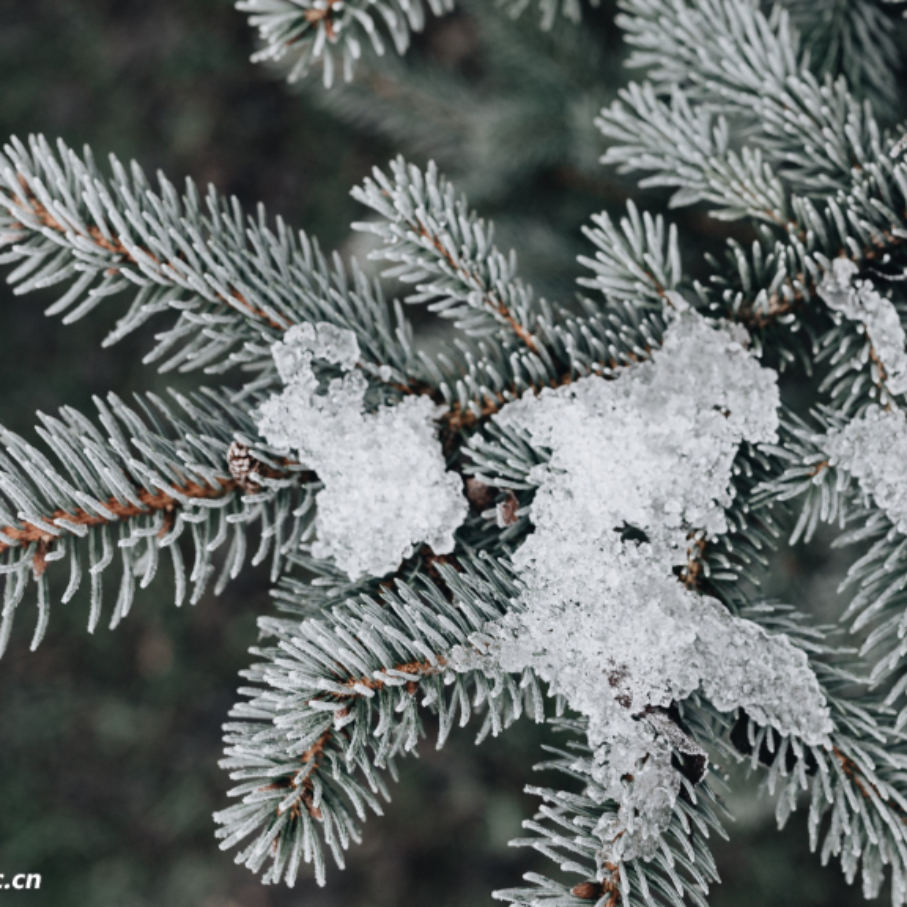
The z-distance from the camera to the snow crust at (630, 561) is 23.5cm.
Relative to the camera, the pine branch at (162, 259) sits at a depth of 23.5cm.
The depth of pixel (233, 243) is 24.3cm.
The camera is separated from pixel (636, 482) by 23.7cm.
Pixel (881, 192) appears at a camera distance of 24.6cm.
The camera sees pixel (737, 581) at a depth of 24.7cm.
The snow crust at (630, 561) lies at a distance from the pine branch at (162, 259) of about 12.5cm.
